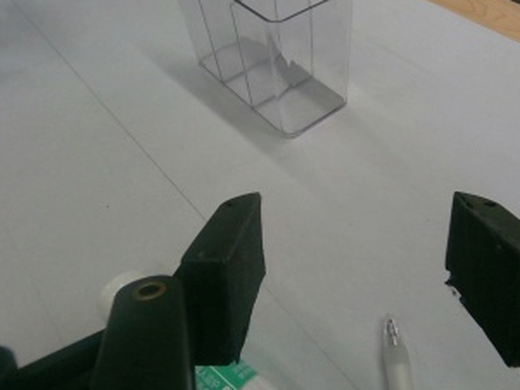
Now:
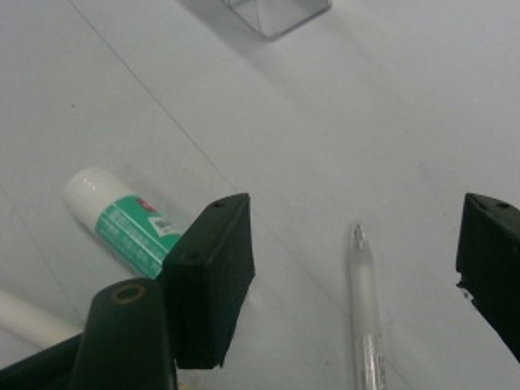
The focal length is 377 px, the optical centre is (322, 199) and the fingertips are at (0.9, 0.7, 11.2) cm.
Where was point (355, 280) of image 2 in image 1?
[392, 378]
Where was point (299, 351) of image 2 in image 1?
out of view
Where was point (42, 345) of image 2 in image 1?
out of view
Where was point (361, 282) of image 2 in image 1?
[398, 379]
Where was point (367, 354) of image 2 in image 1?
out of view
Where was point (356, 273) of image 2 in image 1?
[392, 371]
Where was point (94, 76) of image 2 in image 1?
[128, 178]
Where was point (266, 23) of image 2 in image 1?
[288, 121]
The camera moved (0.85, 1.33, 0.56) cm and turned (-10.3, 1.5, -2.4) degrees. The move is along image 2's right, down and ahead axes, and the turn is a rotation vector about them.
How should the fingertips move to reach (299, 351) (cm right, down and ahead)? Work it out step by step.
In image 1: out of view, so can't triangulate
Estimated depth ≈ 16.7 cm
Right of the camera = (x − centre x) × depth ÷ focal length = (299 − 322) × 16.7 ÷ 377 = -1.0 cm
Down from the camera = (y − centre y) × depth ÷ focal length = (351 − 199) × 16.7 ÷ 377 = 6.7 cm
Offset = (right, down, depth) − fingertips = (-1.0, 6.7, 16.7) − (0.9, 0.7, 11.2) = (-1.9, 6.0, 5.5) cm
Between the fingers? no
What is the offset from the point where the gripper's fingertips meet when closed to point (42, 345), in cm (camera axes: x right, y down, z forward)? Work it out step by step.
In image 1: out of view, so can't triangulate
Estimated depth ≈ 15.9 cm
Right of the camera ≈ -12.0 cm
Down from the camera ≈ 6.3 cm
Offset = (right, down, depth) − fingertips = (-12.0, 6.3, 15.9) − (0.9, 0.7, 11.2) = (-12.9, 5.6, 4.7) cm
Between the fingers? no
